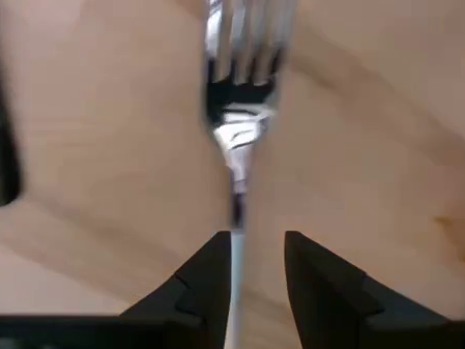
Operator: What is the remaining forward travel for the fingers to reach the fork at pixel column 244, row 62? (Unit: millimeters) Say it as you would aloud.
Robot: Twenty-five millimetres
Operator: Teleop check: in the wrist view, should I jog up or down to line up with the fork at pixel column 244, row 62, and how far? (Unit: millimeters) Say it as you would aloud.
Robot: Up fifty-five millimetres
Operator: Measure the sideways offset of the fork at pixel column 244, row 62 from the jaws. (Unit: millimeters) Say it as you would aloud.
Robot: Left five millimetres
